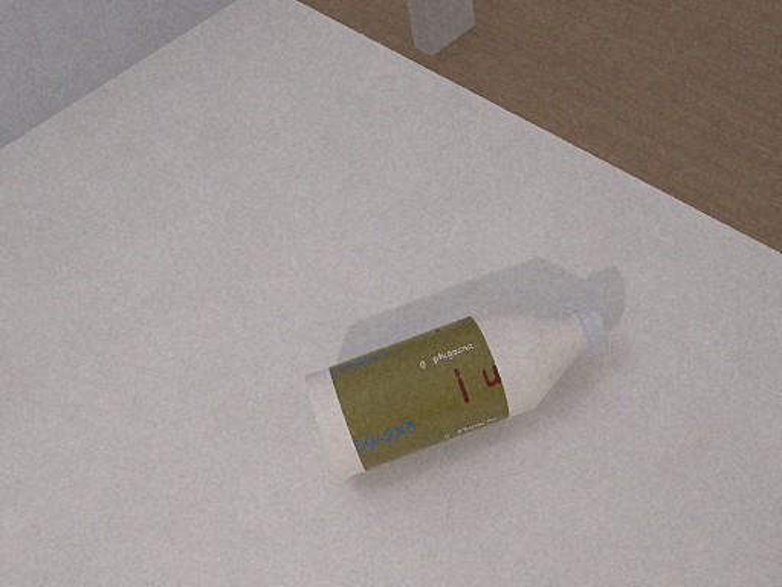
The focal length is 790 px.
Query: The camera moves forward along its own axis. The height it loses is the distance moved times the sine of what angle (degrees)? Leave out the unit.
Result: 51
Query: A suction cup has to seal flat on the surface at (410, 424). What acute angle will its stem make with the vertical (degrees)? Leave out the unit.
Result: 59
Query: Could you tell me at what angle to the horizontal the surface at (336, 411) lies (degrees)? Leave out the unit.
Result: 21
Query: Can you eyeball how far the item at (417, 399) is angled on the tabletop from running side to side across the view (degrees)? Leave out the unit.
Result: 18
